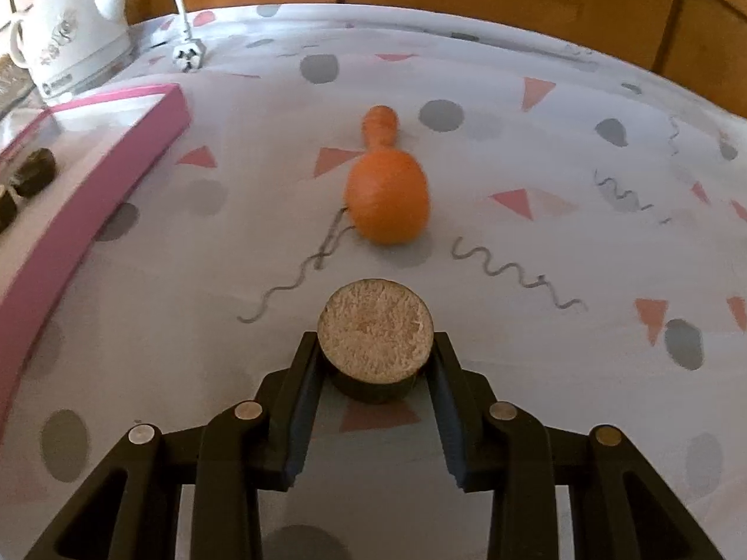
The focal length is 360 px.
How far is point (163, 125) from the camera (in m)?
0.193
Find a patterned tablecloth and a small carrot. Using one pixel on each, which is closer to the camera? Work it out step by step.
Patterned tablecloth: at (647, 247), depth ≈ 16.4 cm
Small carrot: at (379, 126), depth ≈ 20.1 cm
Comparison: 16.4 < 20.1
Answer: patterned tablecloth
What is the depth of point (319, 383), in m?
0.105
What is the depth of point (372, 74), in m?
0.245
